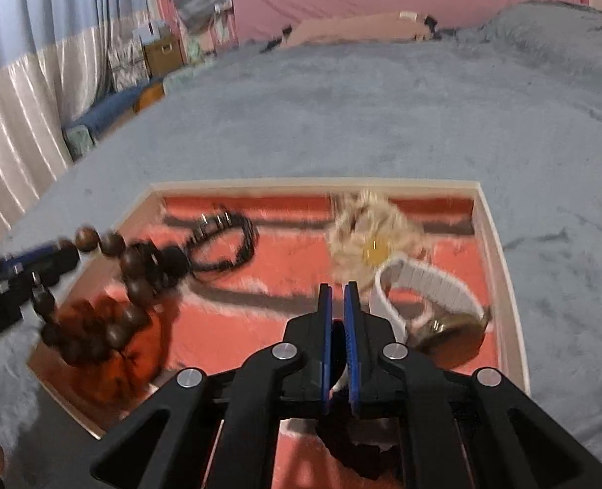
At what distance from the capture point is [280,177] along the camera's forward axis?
0.332 metres

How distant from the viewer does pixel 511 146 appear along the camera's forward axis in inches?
11.80

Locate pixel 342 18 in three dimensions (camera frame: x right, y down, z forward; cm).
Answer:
(17.9, -110.6, 118.4)

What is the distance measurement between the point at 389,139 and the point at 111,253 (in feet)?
1.072

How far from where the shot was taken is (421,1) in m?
1.050

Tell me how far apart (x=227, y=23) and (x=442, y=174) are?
6.159 feet

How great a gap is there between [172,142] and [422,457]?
571 millimetres

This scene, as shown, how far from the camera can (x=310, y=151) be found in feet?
1.198

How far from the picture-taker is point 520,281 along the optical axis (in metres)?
0.177

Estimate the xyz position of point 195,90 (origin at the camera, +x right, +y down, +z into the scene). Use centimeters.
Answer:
(-32.9, -45.0, 78.6)

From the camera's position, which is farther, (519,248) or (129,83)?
(129,83)

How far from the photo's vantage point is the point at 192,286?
237 mm

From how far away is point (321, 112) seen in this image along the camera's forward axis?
0.456 meters

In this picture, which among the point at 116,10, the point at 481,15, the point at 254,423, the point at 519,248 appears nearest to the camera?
the point at 254,423

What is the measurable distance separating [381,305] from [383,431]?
0.070 meters

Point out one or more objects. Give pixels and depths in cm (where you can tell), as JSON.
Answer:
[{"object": "white-strap watch", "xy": [432, 298], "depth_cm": 18.2}, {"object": "black cord bracelet", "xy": [229, 239]}, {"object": "orange scrunchie", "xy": [139, 357], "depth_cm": 17.0}, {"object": "tray", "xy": [499, 249], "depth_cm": 16.2}]

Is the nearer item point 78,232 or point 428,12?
point 78,232

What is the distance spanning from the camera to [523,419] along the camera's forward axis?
44mm
